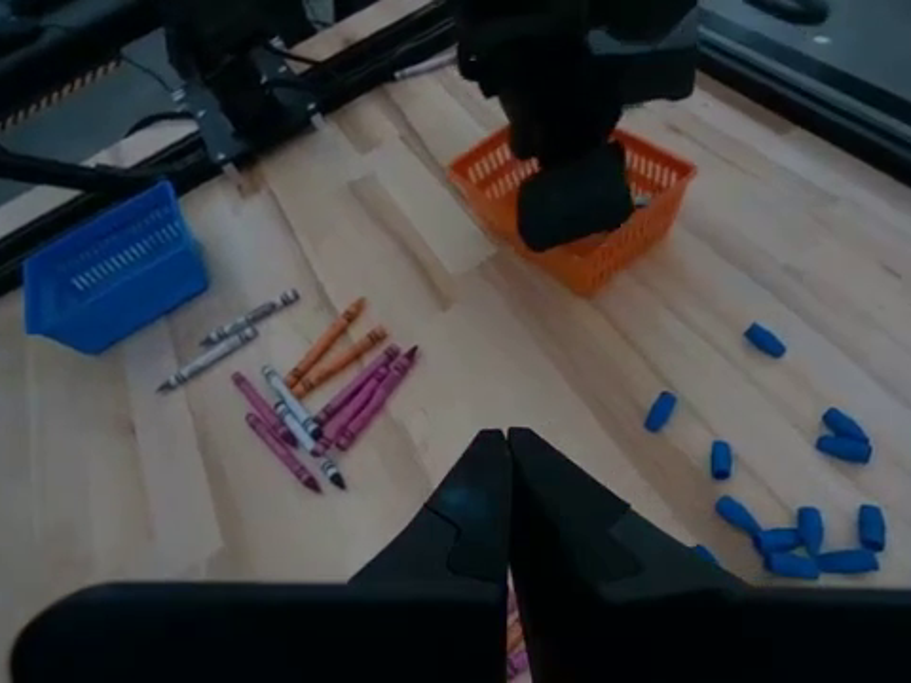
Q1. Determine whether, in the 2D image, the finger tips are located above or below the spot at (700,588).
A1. In the 2D image, the finger tips are above the spot at (700,588).

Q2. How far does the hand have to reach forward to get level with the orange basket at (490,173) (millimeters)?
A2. About 409 millimeters, forward only.

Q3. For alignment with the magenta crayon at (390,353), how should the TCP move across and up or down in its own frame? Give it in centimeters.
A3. It's 5.0 centimeters left and 11.0 centimeters down in the gripper's frame.

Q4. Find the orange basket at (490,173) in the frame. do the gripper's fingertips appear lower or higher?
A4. In the frame, the gripper's fingertips appear lower than the orange basket at (490,173).

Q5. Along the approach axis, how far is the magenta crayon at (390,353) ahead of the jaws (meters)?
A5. Around 0.327 meters forward.

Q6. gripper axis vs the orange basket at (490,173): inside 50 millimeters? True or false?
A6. true

